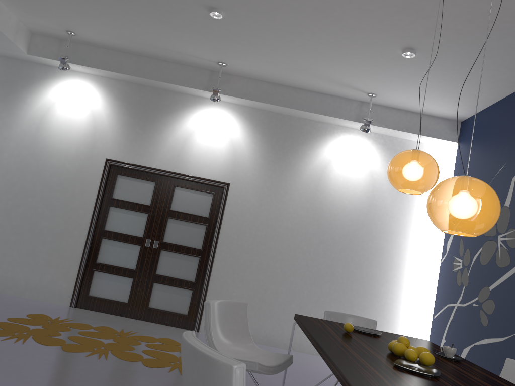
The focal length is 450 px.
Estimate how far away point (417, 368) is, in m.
2.340
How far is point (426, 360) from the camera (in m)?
2.493
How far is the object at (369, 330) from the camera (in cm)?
343.2
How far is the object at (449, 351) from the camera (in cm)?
297.2
